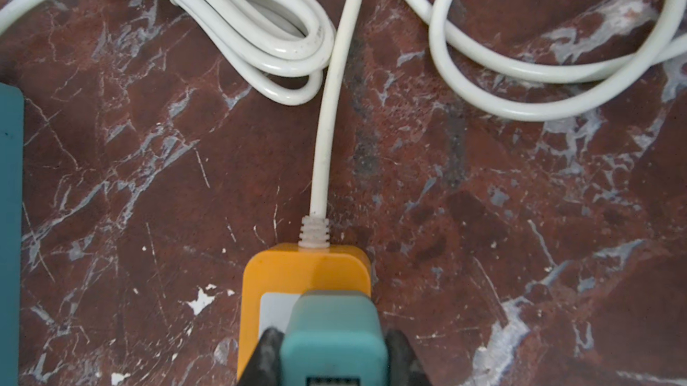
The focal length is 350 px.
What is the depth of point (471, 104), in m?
0.17
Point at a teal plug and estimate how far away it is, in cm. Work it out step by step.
Location: (332, 355)
Endpoints: (281, 373), (388, 373)
Span in the image = 388 - 281 = 107 px
Real span ~ 2.4 cm
Depth = focal length * real span / span in the image = 350 * 2.4 / 107 = 7.9 cm
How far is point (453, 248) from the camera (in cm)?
15.9
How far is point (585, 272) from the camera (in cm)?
15.2
